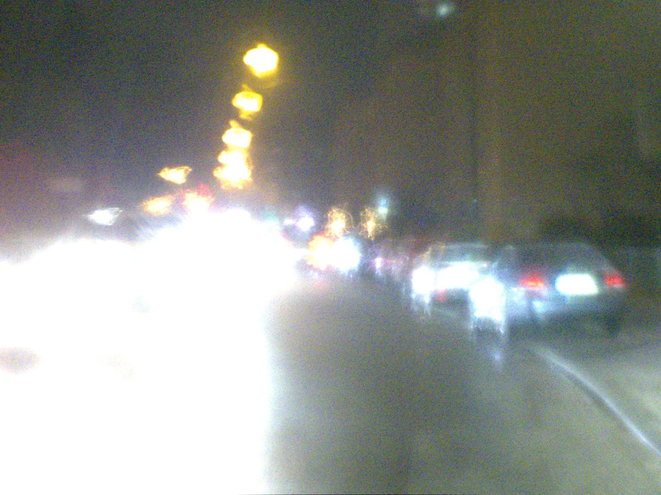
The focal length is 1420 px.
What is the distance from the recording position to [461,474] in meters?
9.10

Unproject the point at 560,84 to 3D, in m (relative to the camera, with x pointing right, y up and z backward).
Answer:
(11.08, 7.78, -67.90)

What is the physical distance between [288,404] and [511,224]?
187ft

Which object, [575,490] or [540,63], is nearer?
[575,490]

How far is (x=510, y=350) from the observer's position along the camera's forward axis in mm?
21149

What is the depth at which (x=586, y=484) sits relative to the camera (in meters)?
8.66

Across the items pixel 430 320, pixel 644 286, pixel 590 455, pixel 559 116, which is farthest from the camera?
pixel 559 116

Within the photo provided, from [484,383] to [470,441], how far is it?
16.5 feet

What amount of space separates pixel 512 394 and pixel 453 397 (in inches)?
23.5

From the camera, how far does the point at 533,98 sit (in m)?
67.9

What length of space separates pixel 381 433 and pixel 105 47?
1621 inches

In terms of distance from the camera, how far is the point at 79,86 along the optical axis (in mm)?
49651

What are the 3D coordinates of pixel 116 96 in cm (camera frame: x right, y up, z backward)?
(-772, 542, -5109)

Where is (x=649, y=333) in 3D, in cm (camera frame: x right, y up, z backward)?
(469, -127, -2077)

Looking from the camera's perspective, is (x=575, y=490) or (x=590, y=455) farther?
(x=590, y=455)

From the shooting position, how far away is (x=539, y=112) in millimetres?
67966

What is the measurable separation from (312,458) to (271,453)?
293 millimetres

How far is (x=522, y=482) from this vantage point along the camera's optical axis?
8769mm

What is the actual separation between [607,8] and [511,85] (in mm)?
5889

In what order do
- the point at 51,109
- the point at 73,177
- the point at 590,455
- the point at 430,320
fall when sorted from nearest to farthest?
the point at 590,455 < the point at 430,320 < the point at 73,177 < the point at 51,109

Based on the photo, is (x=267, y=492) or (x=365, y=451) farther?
(x=365, y=451)

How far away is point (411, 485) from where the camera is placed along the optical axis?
342 inches

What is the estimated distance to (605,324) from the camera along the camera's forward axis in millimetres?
21133
